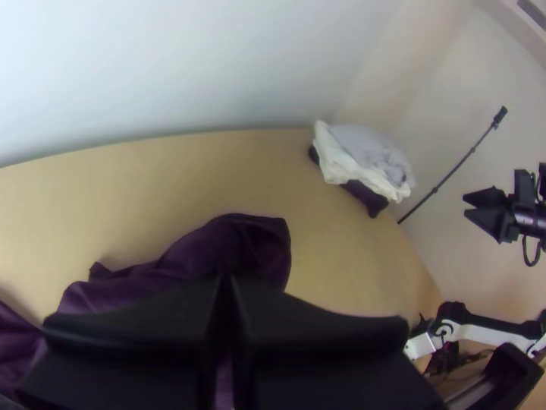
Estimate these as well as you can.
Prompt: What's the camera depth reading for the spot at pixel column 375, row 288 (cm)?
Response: ~53.1 cm

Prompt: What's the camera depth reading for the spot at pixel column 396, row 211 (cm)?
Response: ~152.2 cm

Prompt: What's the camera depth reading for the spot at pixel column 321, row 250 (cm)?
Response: ~52.2 cm

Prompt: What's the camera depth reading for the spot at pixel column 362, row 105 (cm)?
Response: ~118.1 cm

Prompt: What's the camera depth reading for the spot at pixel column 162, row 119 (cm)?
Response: ~58.4 cm

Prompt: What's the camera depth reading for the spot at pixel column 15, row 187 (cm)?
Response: ~27.3 cm

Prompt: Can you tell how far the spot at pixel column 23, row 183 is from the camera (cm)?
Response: ~28.7 cm

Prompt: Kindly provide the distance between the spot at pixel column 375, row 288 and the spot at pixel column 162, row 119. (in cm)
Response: ~64.2 cm

